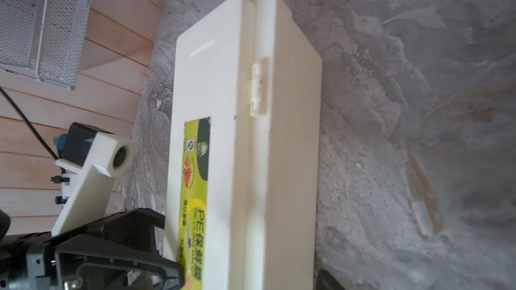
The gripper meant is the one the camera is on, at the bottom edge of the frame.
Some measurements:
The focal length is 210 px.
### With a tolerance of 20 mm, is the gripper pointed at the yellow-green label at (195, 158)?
nope

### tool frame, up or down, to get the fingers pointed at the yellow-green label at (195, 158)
up

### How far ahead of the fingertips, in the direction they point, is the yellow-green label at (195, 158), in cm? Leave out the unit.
7.2

